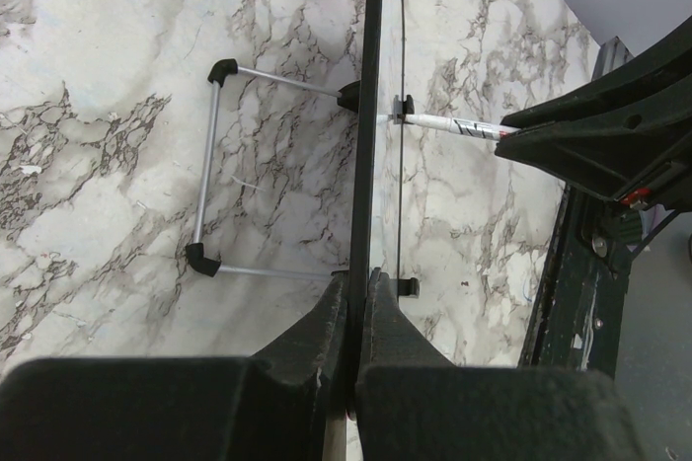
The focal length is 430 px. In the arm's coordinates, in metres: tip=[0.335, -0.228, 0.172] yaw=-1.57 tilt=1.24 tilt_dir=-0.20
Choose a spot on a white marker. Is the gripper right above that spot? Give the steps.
White marker: pixel (458, 125)
Where the gripper would land: (240, 322)
Offset right in the picture ≈ 0.097 m
Offset up in the picture ≈ 0.119 m
Picture right, in the arm's axes = (cos(yaw), sin(yaw)) = (cos(-1.57), sin(-1.57)) = (0.001, -1.000)
Picture up, in the arm's axes = (-sin(yaw), cos(yaw)) = (1.000, 0.001)
Move = offset right * picture right + offset up * picture up = 0.097 * (0.001, -1.000) + 0.119 * (1.000, 0.001) = (0.119, -0.097) m
New position = tip + move = (0.335, -0.228) + (0.119, -0.097) = (0.454, -0.325) m
Length of the move = sqrt(0.119^2 + (-0.097)^2) = 0.154 m
Lined up (within 0.02 m)? 0.154 >= 0.02, so no
